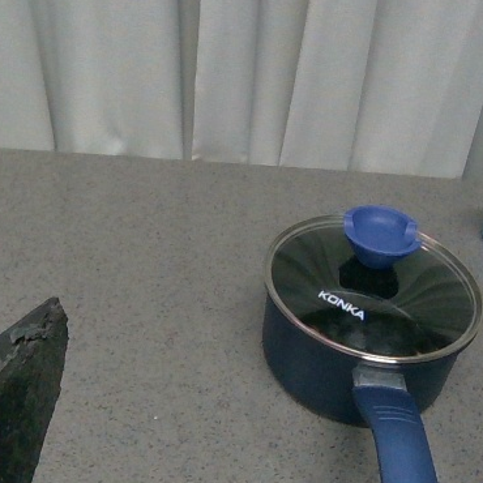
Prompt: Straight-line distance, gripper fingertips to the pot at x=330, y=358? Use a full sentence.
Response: The separation between the fingertips and the pot at x=330, y=358 measures 27.4 centimeters.

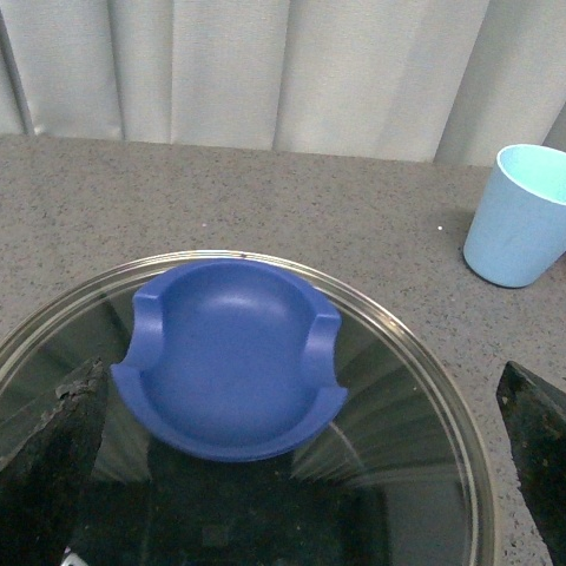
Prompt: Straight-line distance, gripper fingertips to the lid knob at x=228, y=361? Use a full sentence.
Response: The separation between the fingertips and the lid knob at x=228, y=361 measures 2.7 centimeters.

